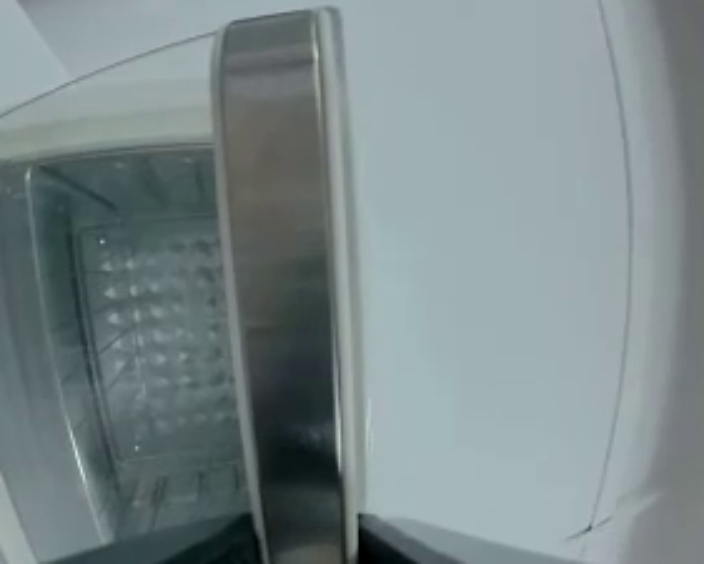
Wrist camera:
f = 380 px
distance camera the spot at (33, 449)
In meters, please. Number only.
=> 0.213
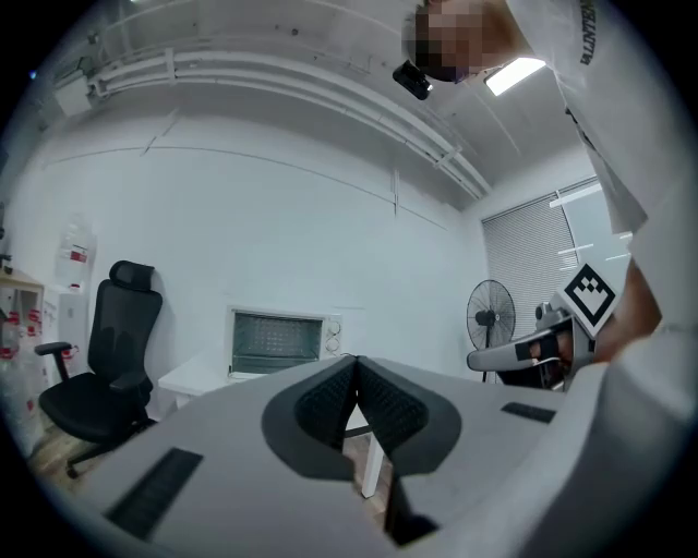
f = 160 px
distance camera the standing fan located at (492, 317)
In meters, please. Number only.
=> 1.343
